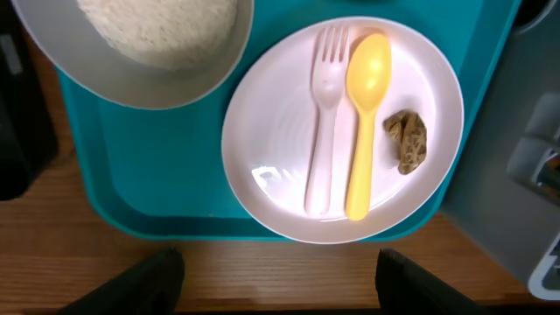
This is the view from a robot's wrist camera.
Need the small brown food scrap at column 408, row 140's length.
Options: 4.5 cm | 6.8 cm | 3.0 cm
4.5 cm
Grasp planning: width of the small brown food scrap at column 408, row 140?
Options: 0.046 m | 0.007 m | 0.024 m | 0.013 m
0.024 m
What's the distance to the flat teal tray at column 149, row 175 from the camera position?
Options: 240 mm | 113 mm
240 mm
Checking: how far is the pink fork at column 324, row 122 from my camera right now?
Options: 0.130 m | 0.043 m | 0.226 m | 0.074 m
0.226 m
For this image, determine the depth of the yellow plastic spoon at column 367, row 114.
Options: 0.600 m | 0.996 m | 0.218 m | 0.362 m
0.218 m
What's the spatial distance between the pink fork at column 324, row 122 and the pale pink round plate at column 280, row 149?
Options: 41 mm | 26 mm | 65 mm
41 mm
